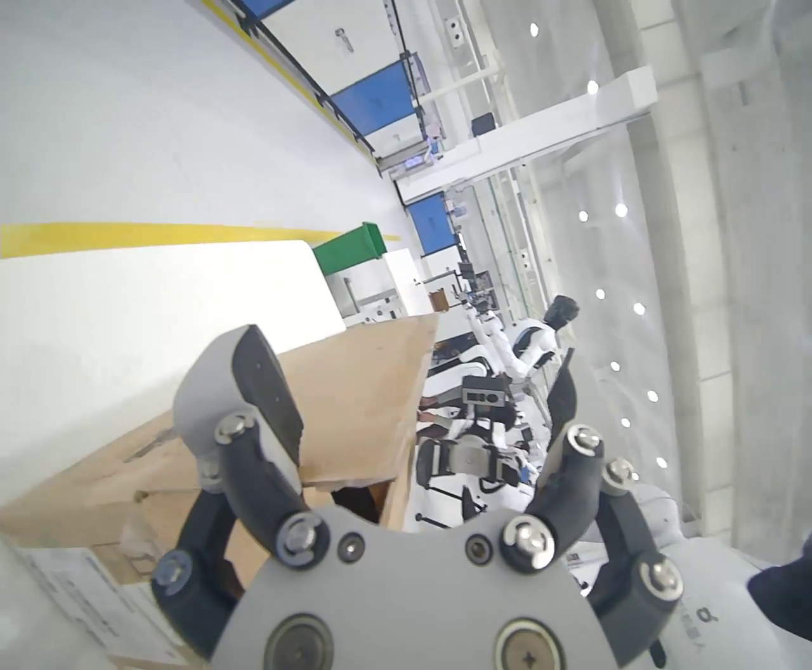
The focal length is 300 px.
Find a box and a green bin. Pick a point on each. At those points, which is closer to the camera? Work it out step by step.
Box: at (91, 533), depth ≈ 13.3 cm
Green bin: at (359, 245), depth ≈ 196.0 cm
Depths: 13.3 < 196.0
Answer: box
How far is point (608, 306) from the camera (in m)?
6.139
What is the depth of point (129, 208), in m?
0.964
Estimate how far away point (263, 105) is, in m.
2.087
